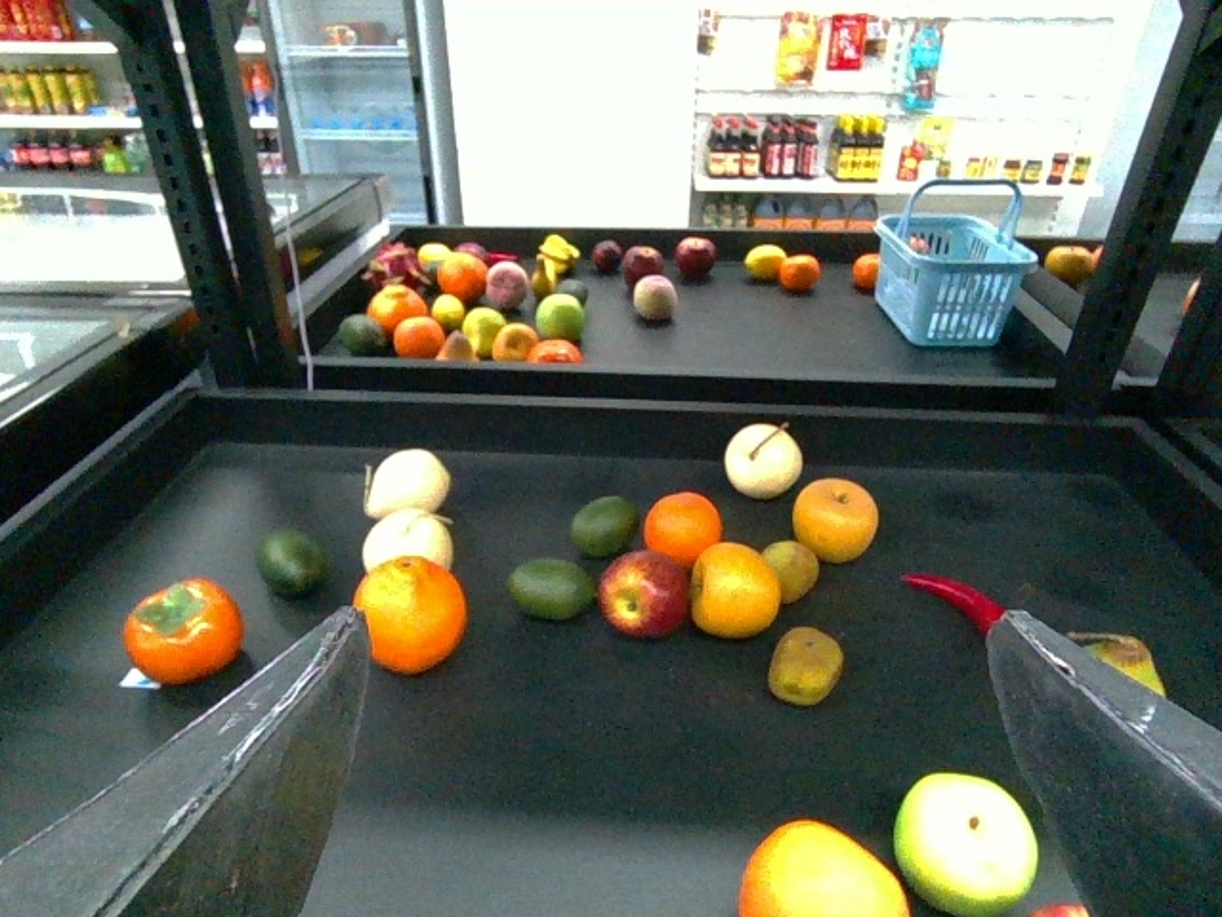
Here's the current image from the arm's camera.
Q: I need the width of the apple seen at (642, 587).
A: Probably around 8.1cm.
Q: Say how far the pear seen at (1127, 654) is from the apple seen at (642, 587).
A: Estimated: 38.5cm.
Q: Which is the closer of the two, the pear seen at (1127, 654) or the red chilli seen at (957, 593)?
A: The pear, it seems.
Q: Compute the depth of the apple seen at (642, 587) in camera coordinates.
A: Its depth is about 67.6cm.
